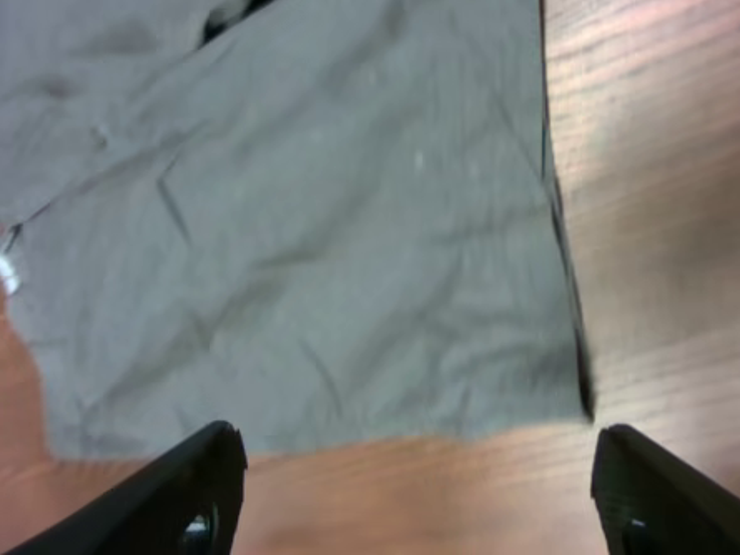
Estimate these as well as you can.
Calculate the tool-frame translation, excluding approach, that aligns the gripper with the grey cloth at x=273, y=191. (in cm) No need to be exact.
The gripper should go 10 cm left and 4 cm down.
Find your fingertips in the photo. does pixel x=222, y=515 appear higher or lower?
In the photo, pixel x=222, y=515 appears lower than the fingertips.
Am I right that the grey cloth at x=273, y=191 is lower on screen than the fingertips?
No.
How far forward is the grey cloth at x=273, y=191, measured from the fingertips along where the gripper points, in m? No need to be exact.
0.26 m ahead.
